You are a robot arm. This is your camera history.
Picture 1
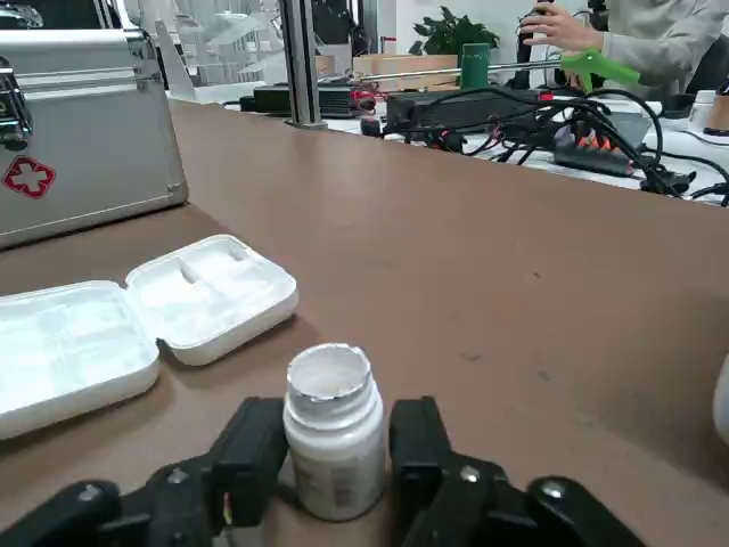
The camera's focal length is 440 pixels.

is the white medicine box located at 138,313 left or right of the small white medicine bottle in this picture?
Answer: Left
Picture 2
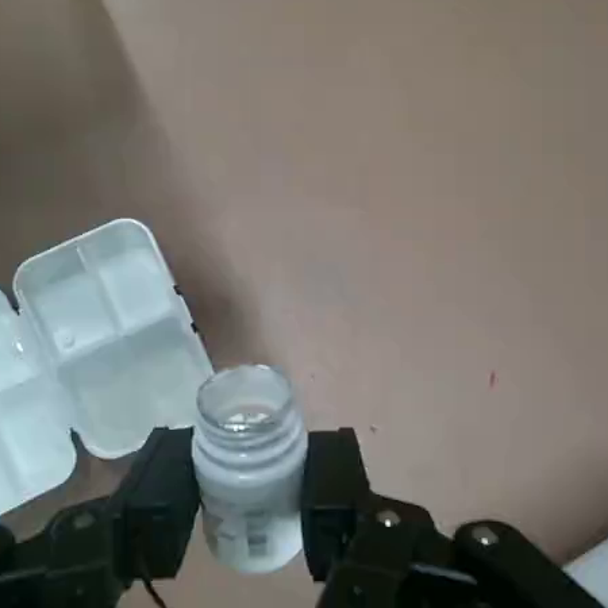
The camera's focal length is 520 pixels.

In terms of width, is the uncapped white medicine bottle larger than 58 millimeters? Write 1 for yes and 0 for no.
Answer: 0
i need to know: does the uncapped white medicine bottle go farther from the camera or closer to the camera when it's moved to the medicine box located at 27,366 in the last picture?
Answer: Farther
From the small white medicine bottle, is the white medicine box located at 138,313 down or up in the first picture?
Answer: Up
